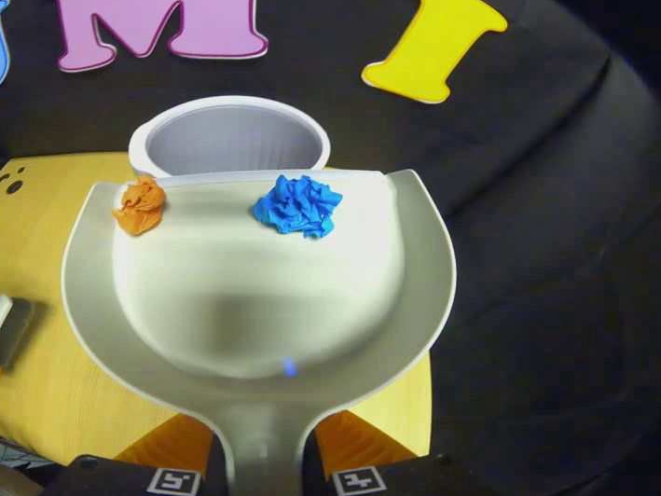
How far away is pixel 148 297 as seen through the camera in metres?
0.150

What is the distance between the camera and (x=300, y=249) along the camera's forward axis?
0.596 ft

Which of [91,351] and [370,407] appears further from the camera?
[370,407]

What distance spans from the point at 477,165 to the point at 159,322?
716 millimetres

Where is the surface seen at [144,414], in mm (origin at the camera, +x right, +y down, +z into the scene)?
(-239, 260, 288)

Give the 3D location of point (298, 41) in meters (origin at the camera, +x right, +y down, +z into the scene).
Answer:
(-0.022, -0.349, 0.343)

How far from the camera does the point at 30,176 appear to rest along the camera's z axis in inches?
17.78

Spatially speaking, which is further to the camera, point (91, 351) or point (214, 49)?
point (214, 49)

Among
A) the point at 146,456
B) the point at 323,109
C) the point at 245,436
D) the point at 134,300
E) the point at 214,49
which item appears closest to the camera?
the point at 146,456

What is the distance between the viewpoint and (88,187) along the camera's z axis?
0.483 metres

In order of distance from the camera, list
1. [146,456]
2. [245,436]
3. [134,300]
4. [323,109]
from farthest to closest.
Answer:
[323,109], [134,300], [245,436], [146,456]

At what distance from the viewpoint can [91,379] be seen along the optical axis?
0.285 metres

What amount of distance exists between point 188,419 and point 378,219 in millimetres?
168

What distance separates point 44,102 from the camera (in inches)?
12.24

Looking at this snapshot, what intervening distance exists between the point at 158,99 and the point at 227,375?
538 mm

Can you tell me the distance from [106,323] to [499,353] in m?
0.750

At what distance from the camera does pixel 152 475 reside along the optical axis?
0.162 feet

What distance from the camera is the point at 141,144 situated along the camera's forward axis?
0.259 meters

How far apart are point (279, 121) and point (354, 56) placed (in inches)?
7.04

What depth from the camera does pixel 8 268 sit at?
12.59 inches

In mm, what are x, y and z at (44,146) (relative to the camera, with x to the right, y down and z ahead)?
(-702, -327, 456)

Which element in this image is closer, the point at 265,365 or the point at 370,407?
the point at 265,365

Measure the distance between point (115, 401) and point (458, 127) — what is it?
799 millimetres
